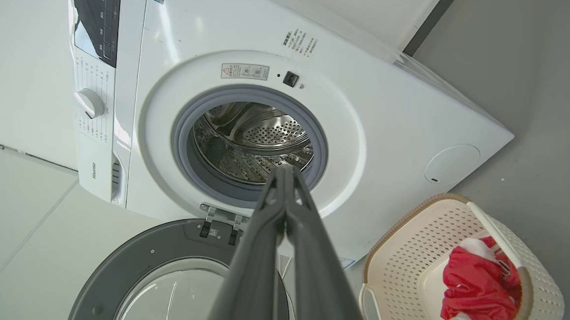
The z-distance from the camera to the point at [167, 163] is five hundred sixty-three millimetres.
The distance between the lens and the point at [454, 12] is eight hundred millimetres.
Comparing the point at [87, 236] and the point at [415, 145], the smaller distance from the camera belongs to the point at [415, 145].
The z-distance from the camera to the point at [238, 65] is four hundred seventeen millimetres.
Seen from the camera, of the point at [440, 248] and the point at [169, 27] the further one is the point at [440, 248].
In the real scene, the point at [440, 248] and the point at [238, 65] are separated by five hundred seventy-eight millimetres, point to point.
